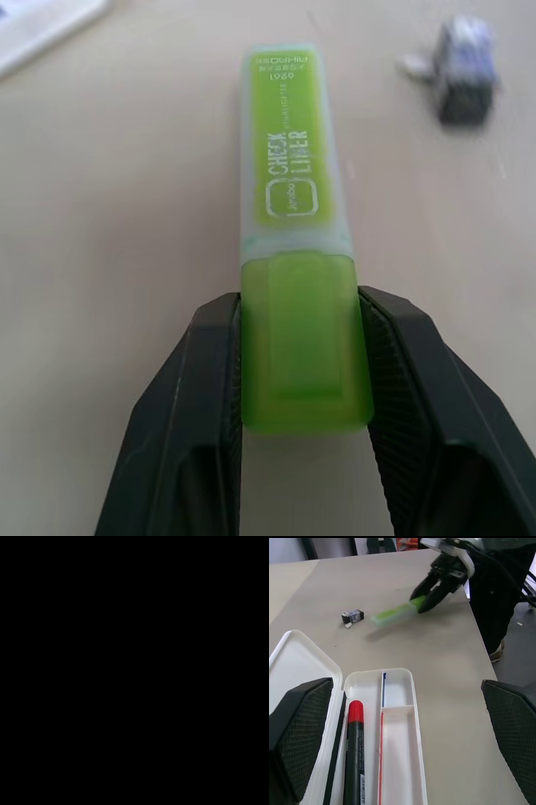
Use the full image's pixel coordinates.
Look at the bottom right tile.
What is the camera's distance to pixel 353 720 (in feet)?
0.757

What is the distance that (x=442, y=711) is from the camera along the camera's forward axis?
0.256 m

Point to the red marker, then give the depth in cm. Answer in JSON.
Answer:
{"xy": [353, 750], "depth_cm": 20.8}

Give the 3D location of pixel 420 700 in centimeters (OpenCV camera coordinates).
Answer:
(2.1, 3.5, 26.8)

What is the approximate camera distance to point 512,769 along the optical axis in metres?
0.080

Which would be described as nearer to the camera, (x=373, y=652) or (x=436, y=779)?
(x=436, y=779)

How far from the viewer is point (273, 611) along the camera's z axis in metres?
0.487

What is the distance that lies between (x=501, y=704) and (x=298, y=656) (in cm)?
19.0

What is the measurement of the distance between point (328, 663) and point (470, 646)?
0.680ft

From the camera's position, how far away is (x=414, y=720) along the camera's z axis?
0.785ft

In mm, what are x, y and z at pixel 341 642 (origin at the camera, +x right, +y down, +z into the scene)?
(-103, -49, 368)

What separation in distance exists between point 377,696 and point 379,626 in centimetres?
16.2

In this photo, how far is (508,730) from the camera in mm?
83

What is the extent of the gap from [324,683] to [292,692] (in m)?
0.020

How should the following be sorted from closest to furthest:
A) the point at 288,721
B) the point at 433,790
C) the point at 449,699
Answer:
the point at 288,721, the point at 433,790, the point at 449,699

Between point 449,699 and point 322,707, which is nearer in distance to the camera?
point 322,707

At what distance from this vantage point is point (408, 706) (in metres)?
0.247

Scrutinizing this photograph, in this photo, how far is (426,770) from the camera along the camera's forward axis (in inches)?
8.20
